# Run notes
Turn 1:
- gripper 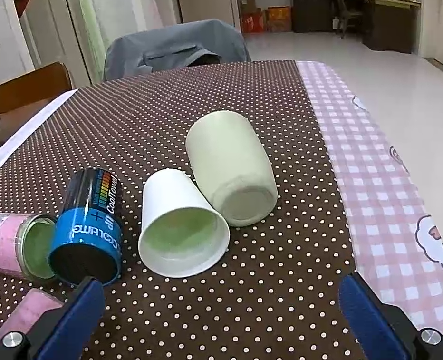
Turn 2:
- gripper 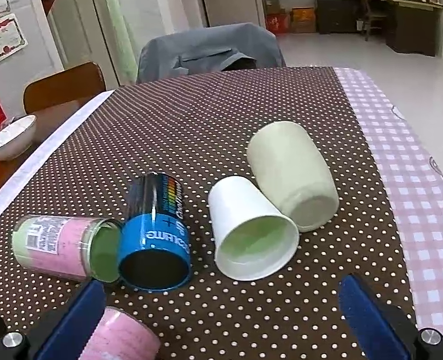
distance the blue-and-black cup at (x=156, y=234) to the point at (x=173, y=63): 85.7 cm
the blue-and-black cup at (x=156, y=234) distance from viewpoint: 24.0 cm
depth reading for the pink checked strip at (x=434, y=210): 27.4 cm
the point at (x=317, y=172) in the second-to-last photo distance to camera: 32.7 cm
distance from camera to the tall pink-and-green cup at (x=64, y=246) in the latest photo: 24.5 cm
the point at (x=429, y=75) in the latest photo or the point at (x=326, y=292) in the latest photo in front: The point at (x=326, y=292) in the latest photo
